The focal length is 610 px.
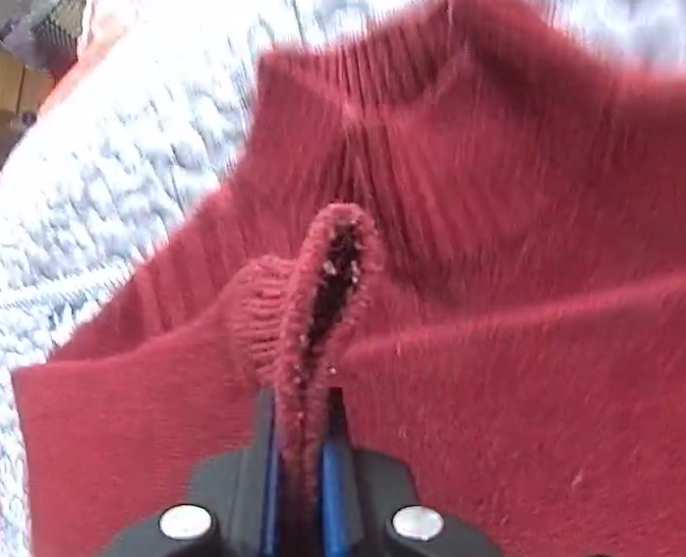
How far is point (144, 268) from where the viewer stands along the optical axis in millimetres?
308

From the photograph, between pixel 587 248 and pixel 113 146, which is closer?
pixel 587 248

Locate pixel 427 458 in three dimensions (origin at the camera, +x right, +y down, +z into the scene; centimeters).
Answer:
(2.8, 6.0, 19.3)

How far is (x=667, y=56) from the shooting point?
0.14 metres

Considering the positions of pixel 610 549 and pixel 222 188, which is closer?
pixel 610 549

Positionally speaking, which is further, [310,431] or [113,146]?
[113,146]

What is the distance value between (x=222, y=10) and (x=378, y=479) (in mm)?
258

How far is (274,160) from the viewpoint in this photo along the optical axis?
24.4 centimetres

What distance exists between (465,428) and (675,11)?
14.3cm

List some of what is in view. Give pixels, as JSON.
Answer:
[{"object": "ribbed cuff", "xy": [325, 295]}]

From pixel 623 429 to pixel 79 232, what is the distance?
34.1 centimetres

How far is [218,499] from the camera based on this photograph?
8.6 centimetres

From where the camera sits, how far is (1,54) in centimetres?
195.6

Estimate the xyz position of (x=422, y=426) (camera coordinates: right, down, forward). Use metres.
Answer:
(0.027, 0.050, 0.197)

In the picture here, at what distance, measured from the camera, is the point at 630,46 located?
15.2 cm

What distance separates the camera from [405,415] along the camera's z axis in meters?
0.20

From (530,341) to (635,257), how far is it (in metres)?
0.04

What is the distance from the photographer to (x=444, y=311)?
0.20m
